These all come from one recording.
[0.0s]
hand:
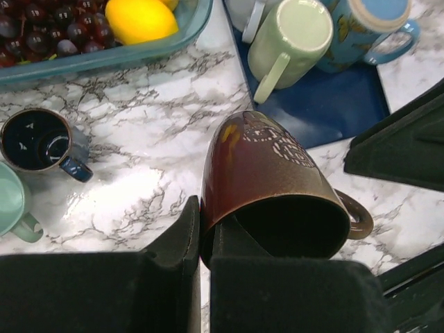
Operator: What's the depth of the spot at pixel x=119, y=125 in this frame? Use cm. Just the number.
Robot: 35.2
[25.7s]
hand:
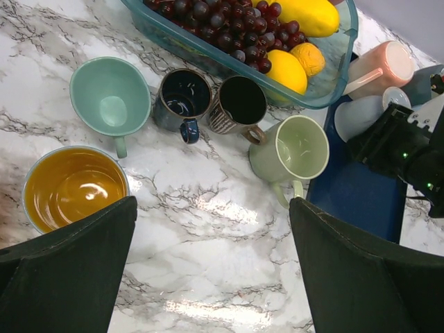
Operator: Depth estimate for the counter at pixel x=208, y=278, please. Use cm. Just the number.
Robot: 37.9
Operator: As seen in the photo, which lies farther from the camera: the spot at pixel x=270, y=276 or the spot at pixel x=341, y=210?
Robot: spot at pixel x=341, y=210
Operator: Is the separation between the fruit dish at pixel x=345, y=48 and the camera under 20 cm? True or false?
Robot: false
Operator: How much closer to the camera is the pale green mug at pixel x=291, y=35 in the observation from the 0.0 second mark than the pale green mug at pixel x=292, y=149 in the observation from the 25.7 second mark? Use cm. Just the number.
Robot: 13.0
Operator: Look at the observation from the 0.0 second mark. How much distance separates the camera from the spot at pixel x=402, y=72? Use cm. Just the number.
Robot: 44.4
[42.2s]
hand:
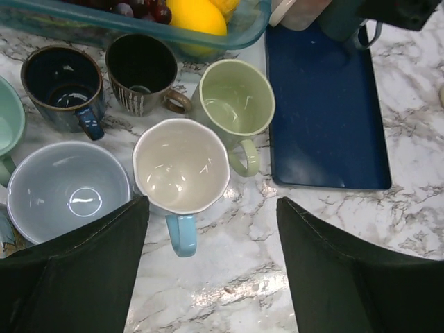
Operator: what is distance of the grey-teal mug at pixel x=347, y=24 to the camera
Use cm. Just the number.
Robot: 45.3
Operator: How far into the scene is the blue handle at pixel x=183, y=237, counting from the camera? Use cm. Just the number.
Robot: 22.6
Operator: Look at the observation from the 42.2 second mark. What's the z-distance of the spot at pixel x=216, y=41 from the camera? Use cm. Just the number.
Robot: 29.7
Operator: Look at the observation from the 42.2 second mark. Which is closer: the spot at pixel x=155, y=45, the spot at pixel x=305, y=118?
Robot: spot at pixel x=155, y=45
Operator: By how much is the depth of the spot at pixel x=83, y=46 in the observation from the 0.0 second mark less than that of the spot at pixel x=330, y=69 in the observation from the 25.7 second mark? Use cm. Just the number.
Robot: 16.1
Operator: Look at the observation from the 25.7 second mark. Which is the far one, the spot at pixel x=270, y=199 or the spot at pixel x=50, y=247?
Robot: spot at pixel x=270, y=199
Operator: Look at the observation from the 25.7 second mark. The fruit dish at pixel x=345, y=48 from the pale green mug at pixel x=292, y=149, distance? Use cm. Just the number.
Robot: 19.2
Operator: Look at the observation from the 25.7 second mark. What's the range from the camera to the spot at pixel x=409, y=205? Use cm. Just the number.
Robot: 54.8
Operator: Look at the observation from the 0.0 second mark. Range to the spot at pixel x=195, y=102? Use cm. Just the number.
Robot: 37.4
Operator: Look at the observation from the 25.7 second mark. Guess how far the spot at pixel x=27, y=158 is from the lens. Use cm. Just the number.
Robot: 32.2
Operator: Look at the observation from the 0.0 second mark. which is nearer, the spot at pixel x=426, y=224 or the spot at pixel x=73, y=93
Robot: spot at pixel x=73, y=93
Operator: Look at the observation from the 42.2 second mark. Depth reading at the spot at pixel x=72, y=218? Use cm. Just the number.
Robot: 28.5
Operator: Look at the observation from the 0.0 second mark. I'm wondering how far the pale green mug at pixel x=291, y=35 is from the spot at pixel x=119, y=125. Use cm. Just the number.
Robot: 23.8
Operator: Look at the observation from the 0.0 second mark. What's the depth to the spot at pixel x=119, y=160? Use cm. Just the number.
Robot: 34.8
